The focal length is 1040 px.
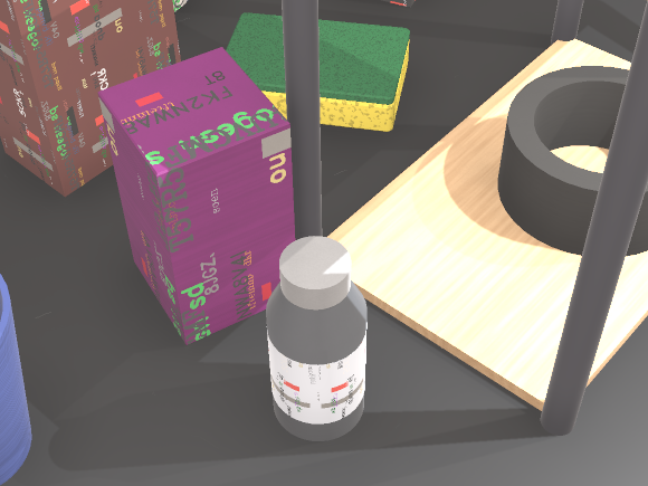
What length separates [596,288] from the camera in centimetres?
41.6

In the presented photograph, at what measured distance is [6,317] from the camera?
1.377ft

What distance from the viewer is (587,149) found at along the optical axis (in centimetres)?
61.9

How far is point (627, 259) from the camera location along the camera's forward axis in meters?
0.559

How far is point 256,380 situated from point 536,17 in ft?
1.160

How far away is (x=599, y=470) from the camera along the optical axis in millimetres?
480

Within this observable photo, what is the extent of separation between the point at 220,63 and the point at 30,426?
0.648 ft

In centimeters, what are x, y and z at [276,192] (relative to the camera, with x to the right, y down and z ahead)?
(-2.3, -2.4, 49.0)

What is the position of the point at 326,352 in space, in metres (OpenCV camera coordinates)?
(0.001, 0.047, 0.441)

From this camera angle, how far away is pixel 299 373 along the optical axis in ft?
1.487

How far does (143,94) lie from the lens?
480 mm

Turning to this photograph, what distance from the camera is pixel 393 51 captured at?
0.651 metres

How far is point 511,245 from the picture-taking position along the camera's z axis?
1.859 ft

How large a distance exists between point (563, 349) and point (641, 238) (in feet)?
0.421

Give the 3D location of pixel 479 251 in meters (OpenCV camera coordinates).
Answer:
(0.084, 0.005, 0.564)
